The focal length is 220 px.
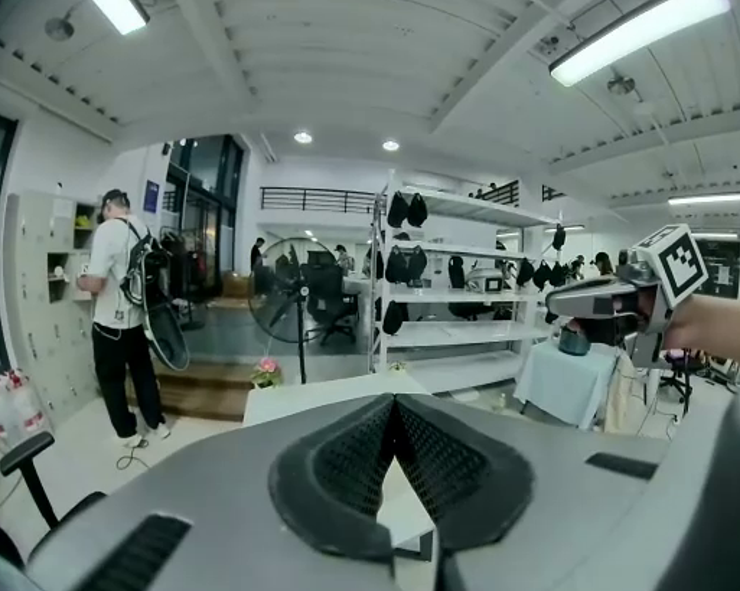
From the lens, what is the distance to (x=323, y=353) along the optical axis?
2.305 meters

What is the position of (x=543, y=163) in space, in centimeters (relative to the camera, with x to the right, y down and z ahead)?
(241.9, -188.1, 222.3)

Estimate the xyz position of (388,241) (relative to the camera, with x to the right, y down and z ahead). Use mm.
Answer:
(136, -401, 1574)

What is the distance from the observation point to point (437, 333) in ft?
6.303

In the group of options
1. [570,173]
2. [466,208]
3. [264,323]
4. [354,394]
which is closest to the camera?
[354,394]

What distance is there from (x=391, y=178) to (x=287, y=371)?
2.008 metres

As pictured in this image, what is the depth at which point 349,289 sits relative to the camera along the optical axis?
2847mm

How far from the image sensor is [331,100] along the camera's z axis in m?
1.696

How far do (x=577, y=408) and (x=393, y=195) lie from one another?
2087 millimetres

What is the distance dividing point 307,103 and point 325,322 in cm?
239.9

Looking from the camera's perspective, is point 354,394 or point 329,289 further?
point 329,289

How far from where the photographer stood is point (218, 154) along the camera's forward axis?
12.785 ft

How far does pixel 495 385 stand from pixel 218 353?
3032 mm

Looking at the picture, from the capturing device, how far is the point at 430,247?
161.5 cm

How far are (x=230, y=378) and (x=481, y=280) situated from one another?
256.0 cm

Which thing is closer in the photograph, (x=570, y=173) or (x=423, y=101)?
(x=423, y=101)

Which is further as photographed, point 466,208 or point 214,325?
point 214,325

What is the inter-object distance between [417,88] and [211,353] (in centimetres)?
333.1

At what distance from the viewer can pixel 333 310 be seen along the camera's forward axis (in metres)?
2.480

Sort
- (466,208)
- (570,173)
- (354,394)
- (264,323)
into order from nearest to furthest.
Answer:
(354,394) → (264,323) → (466,208) → (570,173)

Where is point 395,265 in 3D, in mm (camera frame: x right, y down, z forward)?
(187, -215, 1557)

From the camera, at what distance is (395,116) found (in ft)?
6.216

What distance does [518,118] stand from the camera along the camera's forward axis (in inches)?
61.56
